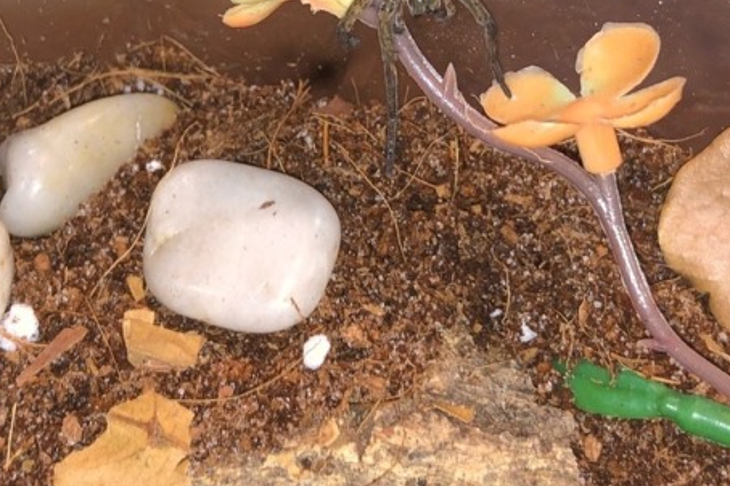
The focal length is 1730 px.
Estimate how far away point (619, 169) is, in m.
0.30
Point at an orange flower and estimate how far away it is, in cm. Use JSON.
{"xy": [595, 100], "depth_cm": 28.5}
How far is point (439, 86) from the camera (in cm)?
29.7
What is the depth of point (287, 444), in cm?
28.5
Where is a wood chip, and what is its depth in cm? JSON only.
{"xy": [158, 343], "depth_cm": 29.2}
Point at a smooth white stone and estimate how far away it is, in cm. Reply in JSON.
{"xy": [238, 245], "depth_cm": 28.6}
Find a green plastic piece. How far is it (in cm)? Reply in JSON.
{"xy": [660, 406], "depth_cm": 28.2}
